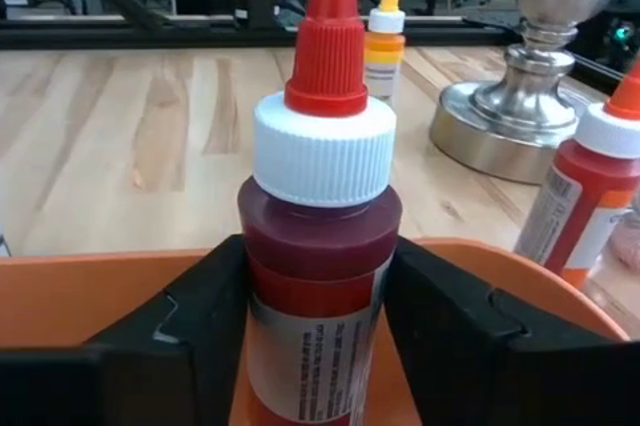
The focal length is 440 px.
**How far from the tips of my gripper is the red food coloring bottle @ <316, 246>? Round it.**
That's about 0.03 meters.

